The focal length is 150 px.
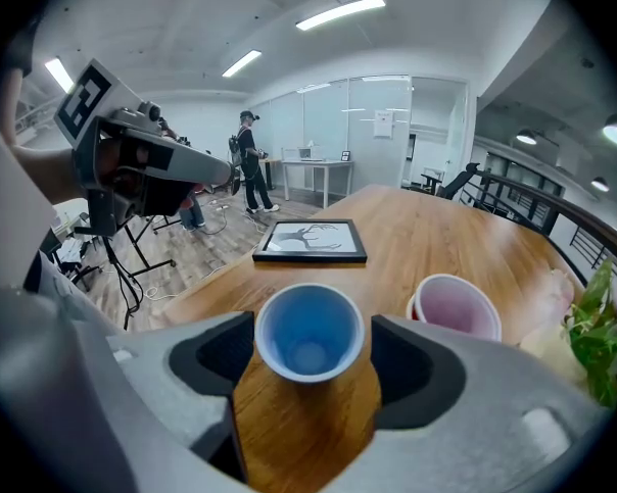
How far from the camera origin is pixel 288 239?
12.61 inches

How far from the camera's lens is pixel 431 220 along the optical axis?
394 millimetres

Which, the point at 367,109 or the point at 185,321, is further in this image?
the point at 367,109

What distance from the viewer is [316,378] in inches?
2.61

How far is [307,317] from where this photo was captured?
11.7cm

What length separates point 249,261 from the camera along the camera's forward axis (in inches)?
10.95

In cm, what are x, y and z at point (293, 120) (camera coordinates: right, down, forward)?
(-35.3, -294.0, 296.2)

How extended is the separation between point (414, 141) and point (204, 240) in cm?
620.3

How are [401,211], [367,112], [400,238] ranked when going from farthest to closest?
[367,112], [401,211], [400,238]

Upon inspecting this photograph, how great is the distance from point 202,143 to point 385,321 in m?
5.305

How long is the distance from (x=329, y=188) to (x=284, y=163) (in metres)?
1.184

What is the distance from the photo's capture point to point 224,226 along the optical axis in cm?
213.4

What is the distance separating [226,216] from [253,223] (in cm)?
64.8

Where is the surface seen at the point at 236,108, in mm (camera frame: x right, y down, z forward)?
(-2215, -4177, 3428)

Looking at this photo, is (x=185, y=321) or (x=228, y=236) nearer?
(x=185, y=321)

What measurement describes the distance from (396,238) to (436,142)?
224.41 inches

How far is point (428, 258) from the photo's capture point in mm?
260

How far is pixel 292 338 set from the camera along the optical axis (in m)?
0.118

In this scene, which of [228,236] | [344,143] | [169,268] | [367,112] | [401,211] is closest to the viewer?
[401,211]

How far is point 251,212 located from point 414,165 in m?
5.240

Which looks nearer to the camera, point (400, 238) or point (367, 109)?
point (400, 238)

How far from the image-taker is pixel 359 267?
0.254 m

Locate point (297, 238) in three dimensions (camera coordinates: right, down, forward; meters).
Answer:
(-0.023, -0.017, 0.321)
